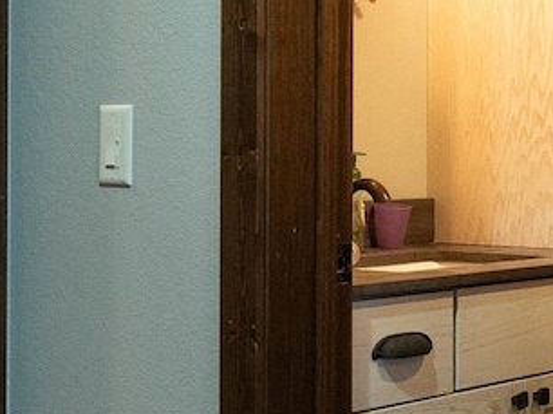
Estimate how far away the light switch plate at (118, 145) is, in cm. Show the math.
Opposite edges: (116, 104), (116, 187)
Actual size ≈ 12.5 cm
Size in pixels = 187 - 104 = 83 px
Focal length ≈ 1360 px
Depth = focal length · actual size / size in pixels = 1360 · 12.5 / 83 = 204.8 cm
